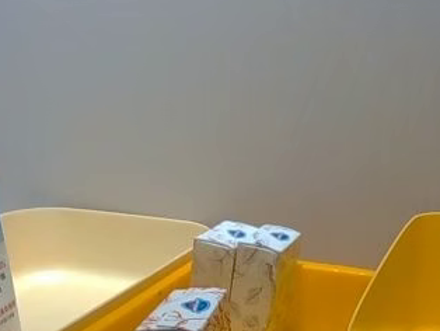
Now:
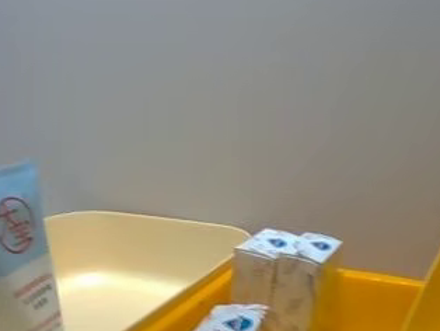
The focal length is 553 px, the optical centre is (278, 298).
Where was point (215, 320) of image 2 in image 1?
[172, 302]
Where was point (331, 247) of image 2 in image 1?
[290, 238]
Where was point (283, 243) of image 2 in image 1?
[243, 234]
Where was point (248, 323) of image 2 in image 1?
[206, 304]
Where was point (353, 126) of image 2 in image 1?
[311, 121]
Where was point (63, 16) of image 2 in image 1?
[19, 8]
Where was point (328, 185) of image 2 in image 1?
[287, 180]
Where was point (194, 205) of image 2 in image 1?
[153, 200]
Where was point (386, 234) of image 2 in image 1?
[344, 228]
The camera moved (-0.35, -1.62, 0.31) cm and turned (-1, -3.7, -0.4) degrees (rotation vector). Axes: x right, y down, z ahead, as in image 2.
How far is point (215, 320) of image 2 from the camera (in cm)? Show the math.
Match in image 1: (172, 302)
Lens distortion: small
Corrected for the turn = (172, 302) rotated by (1, 3.7, 0.4) degrees = (209, 292)
Disparity in y = 292 - 320 = -28 px
Pixels from centre = 292 - 298 = -6 px
Depth = (focal length * move down - pixels from centre * move ahead) / disparity = (553 * (-1.62) - (-6) * 0.31) / (-28) = (-895.86 - (-1.86)) / (-28) = -894 / (-28) = 31.9 cm
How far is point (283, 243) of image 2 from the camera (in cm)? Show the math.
Match in image 1: (243, 234)
Lens distortion: small
Corrected for the turn = (243, 234) rotated by (1, 3.7, 0.4) degrees = (279, 224)
Disparity in y = 224 - 243 = -19 px
Pixels from centre = 224 - 298 = -74 px
Depth = (focal length * move down - pixels from centre * move ahead) / disparity = (553 * (-1.62) - (-74) * 0.31) / (-19) = (-895.86 - (-22.94)) / (-19) = -872.92 / (-19) = 45.9 cm
